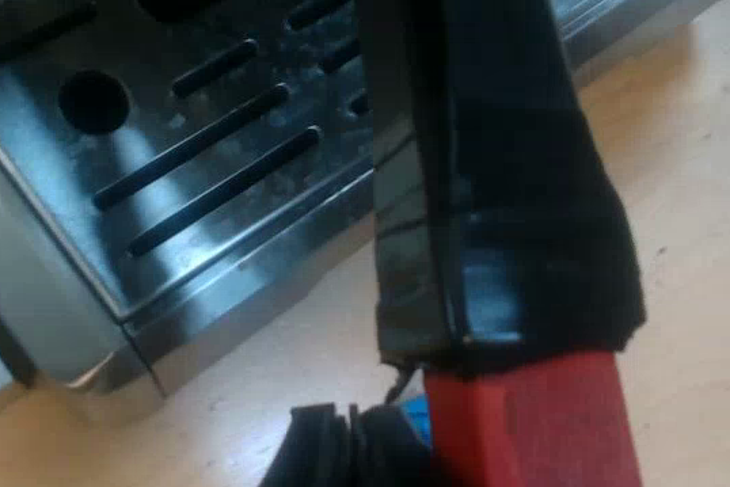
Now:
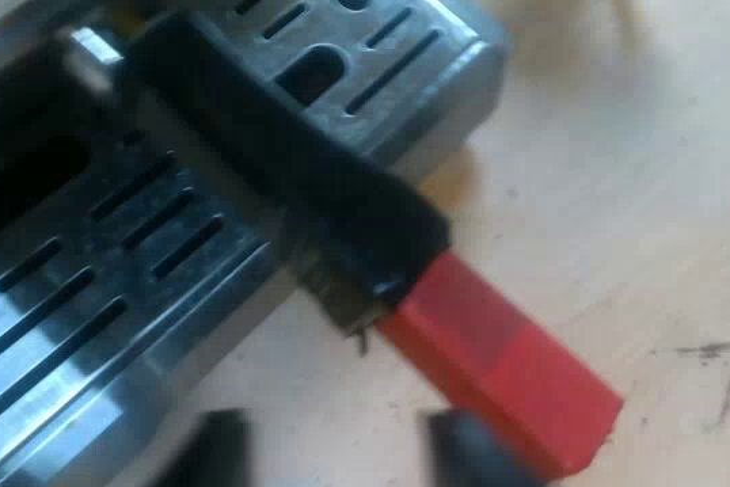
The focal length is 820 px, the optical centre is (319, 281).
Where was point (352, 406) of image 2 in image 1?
hidden
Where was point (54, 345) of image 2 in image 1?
[235, 170]
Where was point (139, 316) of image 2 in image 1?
[330, 156]
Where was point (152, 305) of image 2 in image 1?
[347, 146]
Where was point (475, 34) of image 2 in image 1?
out of view
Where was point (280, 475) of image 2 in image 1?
hidden
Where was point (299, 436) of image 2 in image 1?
hidden
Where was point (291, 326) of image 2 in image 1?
hidden
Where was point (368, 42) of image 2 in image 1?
out of view
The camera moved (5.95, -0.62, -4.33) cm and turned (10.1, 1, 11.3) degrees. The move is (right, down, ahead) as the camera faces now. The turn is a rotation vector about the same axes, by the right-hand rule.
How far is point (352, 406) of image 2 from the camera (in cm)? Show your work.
In image 1: hidden, so can't triangulate
Depth ≈ 35.5 cm
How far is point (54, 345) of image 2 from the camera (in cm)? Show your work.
In image 1: (235, 170)
Lens distortion: small
Without the rotation = (235, 170) rotated by (-10.1, -1, -11.3) degrees = (215, 334)
Shift in x = 215 - 54 = 161 px
Pixels from centre = 215 - 319 = -104 px
Depth = (focal length × move right - pixels from centre × move ahead) / shift = (820 × 5.95 - (-104) × (-4.33)) / 161 = (4879 - 450.32) / 161 = 4428.68 / 161 = 27.5 cm
